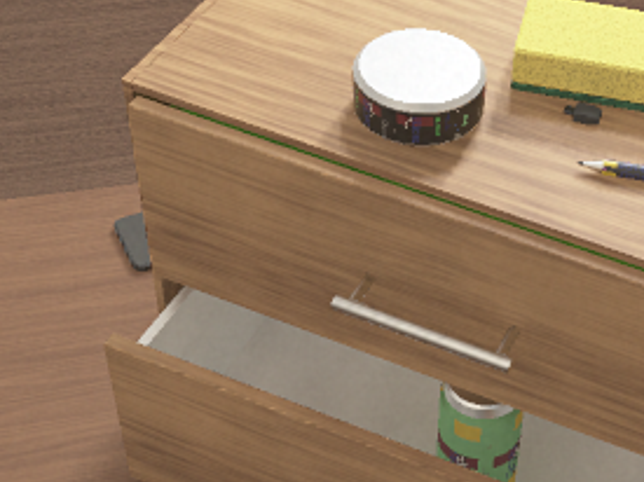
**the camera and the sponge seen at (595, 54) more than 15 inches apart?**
Yes.

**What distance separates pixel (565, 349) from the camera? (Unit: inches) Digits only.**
35.2

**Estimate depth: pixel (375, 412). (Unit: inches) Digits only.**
46.0

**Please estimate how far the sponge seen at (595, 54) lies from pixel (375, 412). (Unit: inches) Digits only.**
15.4

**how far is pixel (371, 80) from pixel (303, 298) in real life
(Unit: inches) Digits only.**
6.9

